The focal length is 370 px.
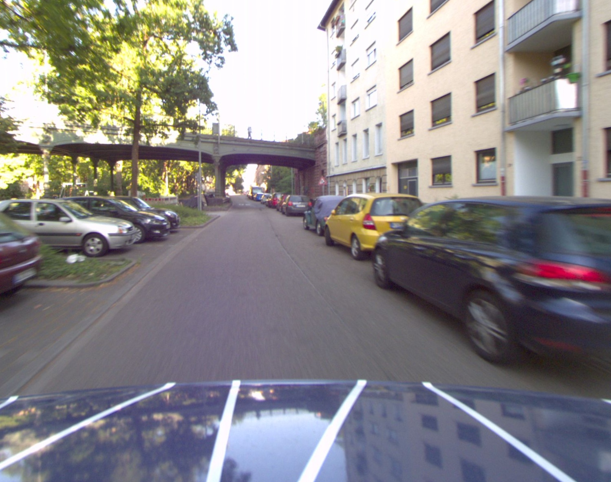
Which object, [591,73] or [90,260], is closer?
[90,260]

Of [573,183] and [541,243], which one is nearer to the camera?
[541,243]

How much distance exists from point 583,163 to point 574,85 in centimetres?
214

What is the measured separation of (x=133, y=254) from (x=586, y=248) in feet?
30.1

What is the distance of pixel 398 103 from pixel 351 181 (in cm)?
876

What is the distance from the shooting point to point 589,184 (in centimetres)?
1144

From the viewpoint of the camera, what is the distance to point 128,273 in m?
6.99

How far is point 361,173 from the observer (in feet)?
90.4

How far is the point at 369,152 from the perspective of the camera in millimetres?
26908

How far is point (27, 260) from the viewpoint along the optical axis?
15.0ft

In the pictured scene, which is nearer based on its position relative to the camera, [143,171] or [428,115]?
[428,115]

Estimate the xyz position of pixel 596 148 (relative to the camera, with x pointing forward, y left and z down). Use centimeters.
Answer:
(1118, -743, -256)

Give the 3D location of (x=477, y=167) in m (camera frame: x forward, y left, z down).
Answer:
(15.88, -6.46, -2.99)

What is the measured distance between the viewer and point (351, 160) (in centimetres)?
2947

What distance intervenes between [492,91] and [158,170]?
183 ft

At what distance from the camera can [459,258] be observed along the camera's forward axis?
4.19 meters

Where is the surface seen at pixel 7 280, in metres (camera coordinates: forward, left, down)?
(4.14, 3.77, 0.52)

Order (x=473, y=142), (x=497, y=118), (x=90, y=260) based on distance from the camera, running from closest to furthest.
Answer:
1. (x=90, y=260)
2. (x=497, y=118)
3. (x=473, y=142)

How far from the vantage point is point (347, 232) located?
9.17m

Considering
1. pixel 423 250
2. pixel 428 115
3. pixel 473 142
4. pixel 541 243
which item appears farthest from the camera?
pixel 428 115

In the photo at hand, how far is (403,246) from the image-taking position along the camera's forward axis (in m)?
5.36

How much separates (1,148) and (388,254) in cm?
1728

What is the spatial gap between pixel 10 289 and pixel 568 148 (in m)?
16.2
